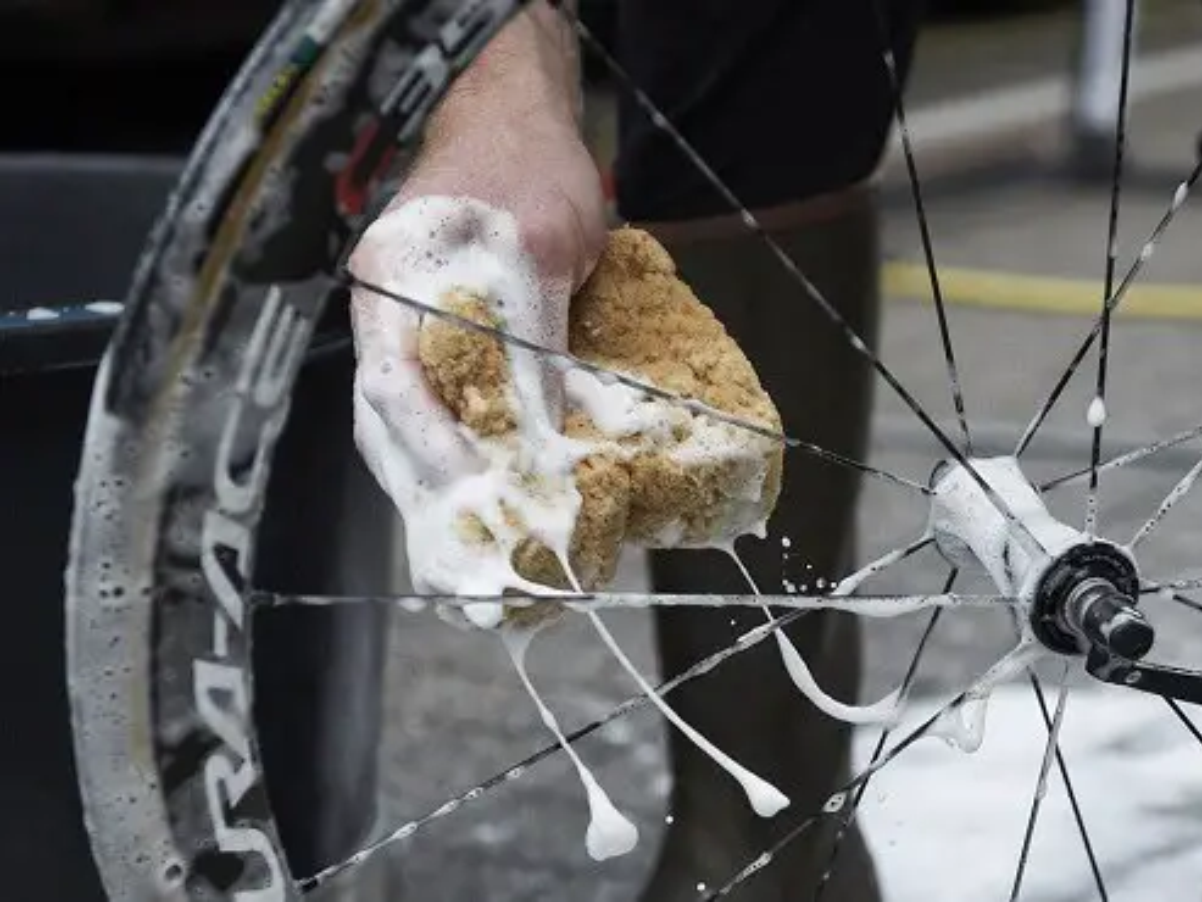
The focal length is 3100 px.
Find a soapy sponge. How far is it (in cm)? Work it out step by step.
Location: (622, 422)
Edge pixels: (457, 288), (764, 522)
Size in the image = sqrt((764 - 457)^2 + (522 - 288)^2) = 386 px
Real size ≈ 12.5 cm
Depth = focal length * real size / size in the image = 3100 * 12.5 / 386 = 100.4 cm
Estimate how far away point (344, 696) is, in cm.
133.0
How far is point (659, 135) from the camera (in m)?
1.277
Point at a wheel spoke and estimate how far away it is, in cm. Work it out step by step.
Location: (661, 600)
Edge pixels: (252, 600), (1013, 600)
Size in the image = 1013 - 252 = 761 px
Real size ≈ 25.1 cm
Depth = focal length * real size / size in the image = 3100 * 25.1 / 761 = 102.2 cm
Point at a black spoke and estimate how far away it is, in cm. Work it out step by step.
Location: (625, 379)
Edge pixels: (342, 276), (927, 491)
Size in the image = sqrt((927 - 342)^2 + (491 - 276)^2) = 623 px
Real size ≈ 19.1 cm
Depth = focal length * real size / size in the image = 3100 * 19.1 / 623 = 95.0 cm
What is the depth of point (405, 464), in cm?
95.5
